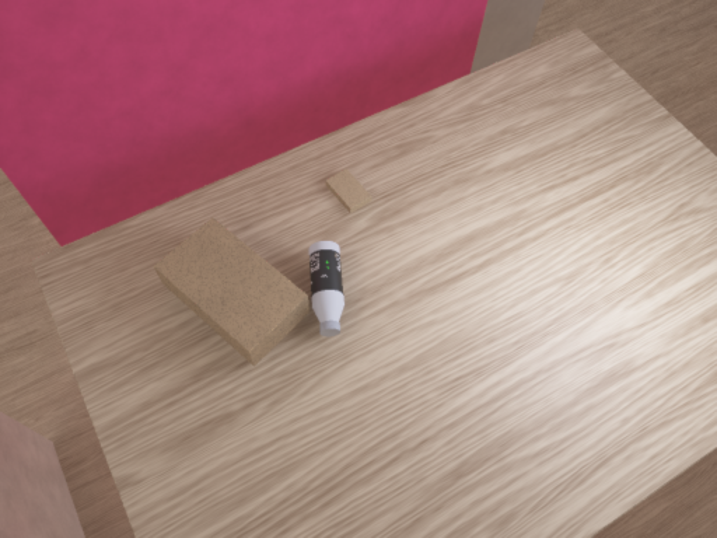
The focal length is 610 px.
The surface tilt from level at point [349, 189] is 0 deg.
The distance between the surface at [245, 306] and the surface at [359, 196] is 11.2 inches.
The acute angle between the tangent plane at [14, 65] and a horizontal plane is 90 deg.
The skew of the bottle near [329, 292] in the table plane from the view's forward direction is 8 deg.
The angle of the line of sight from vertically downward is 29 deg.
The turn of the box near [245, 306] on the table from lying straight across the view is 41 deg.
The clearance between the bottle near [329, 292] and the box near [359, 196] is 3.3 inches.
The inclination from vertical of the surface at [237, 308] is 90 deg.
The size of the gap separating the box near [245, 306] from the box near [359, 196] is 7.0 inches.
